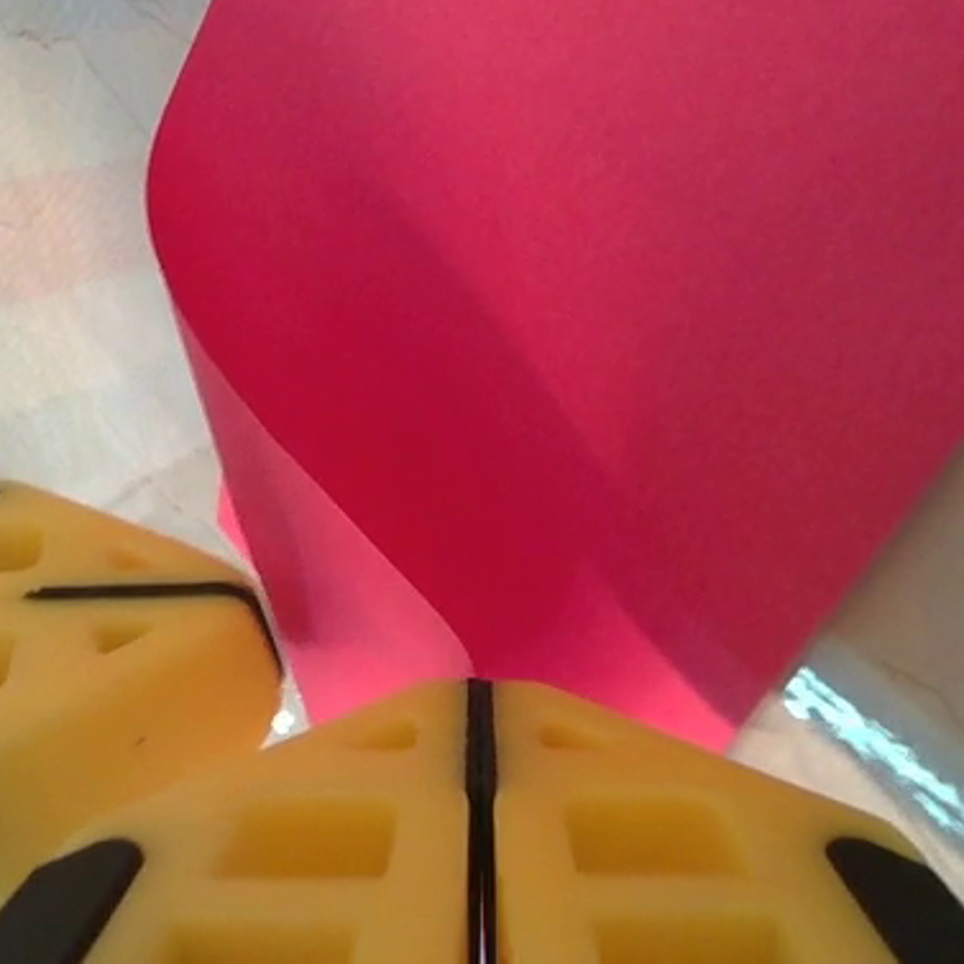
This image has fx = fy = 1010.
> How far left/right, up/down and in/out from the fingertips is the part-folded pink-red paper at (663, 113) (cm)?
Right 1.5 cm, up 5.4 cm and forward 1.5 cm
